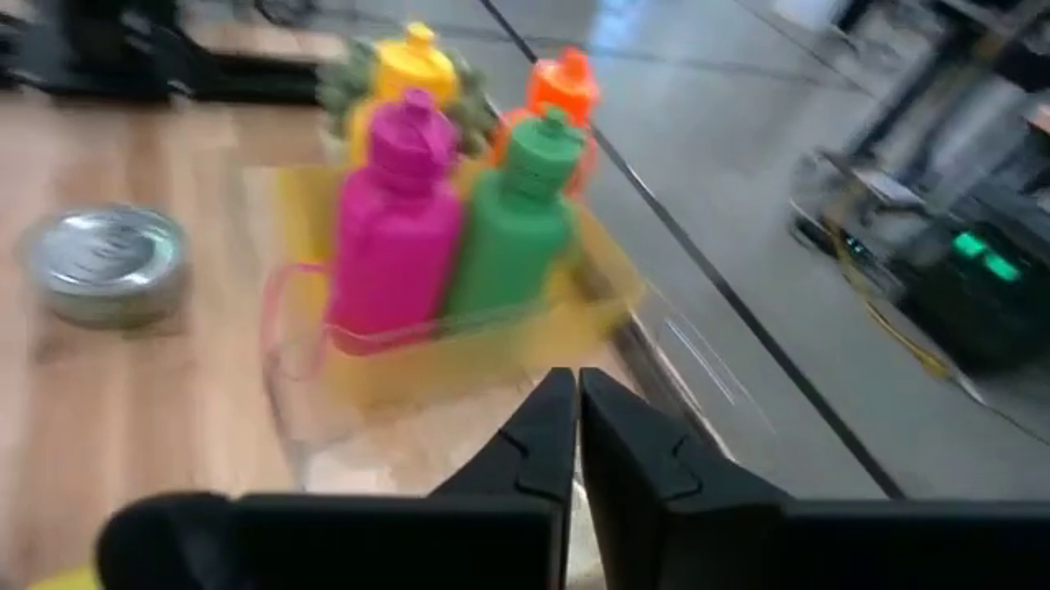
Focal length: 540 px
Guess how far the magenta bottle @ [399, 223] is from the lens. 12 in
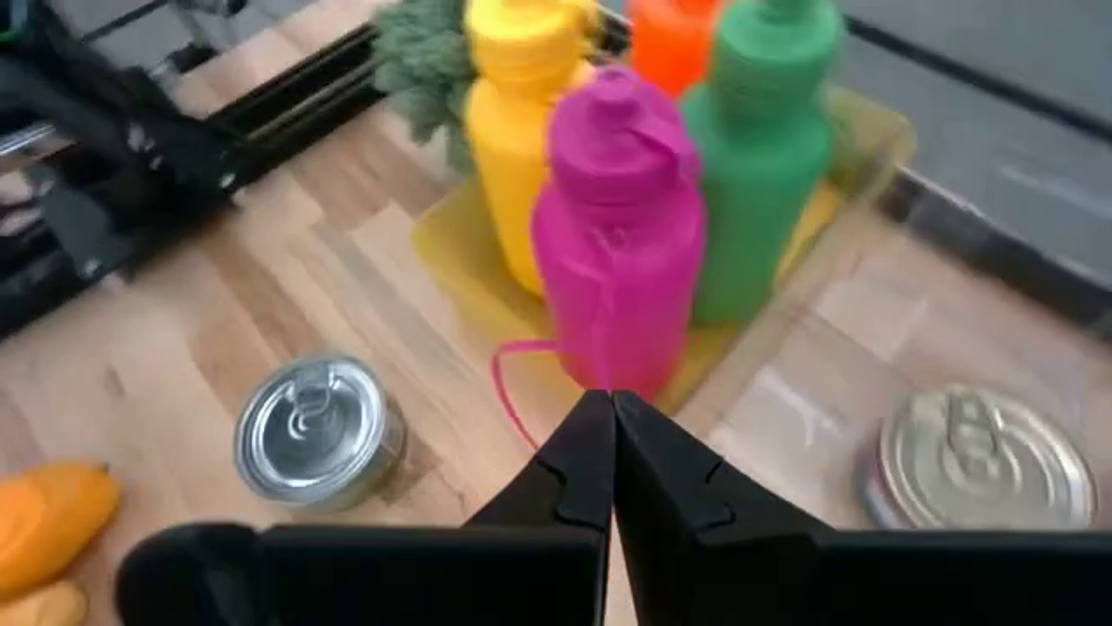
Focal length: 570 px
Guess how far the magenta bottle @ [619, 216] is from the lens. 8 in
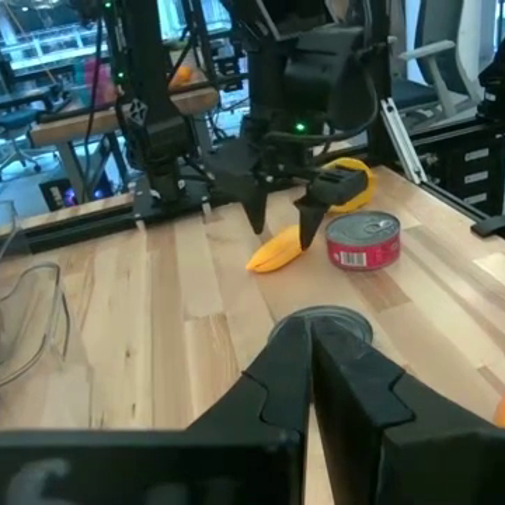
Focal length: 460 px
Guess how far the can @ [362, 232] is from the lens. 20 in
